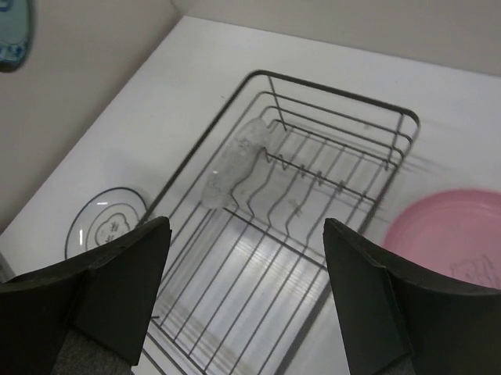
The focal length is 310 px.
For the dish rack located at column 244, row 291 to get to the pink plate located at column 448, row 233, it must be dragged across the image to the right.
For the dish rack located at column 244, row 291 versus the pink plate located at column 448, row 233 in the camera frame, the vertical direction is down.
